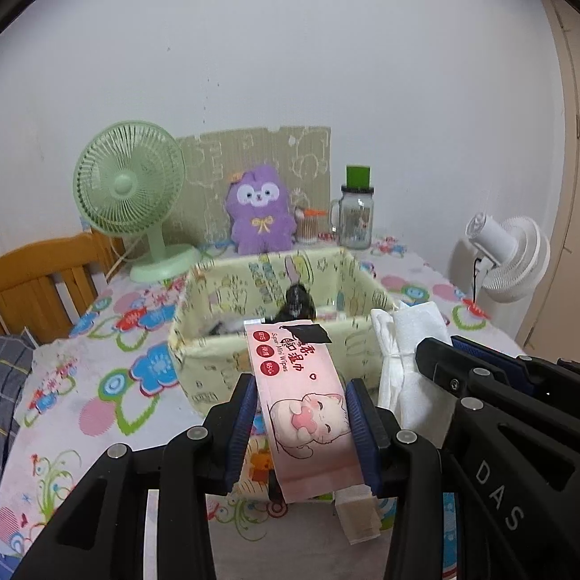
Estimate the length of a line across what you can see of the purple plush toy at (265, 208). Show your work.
Actual size ≈ 13.2 cm
Edge pixels: (228, 215), (289, 205)
Size in the image = √((289 - 228)² + (215 - 205)²) = 62 px
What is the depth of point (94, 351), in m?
0.324
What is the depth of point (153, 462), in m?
0.065
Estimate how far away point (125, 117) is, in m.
0.433
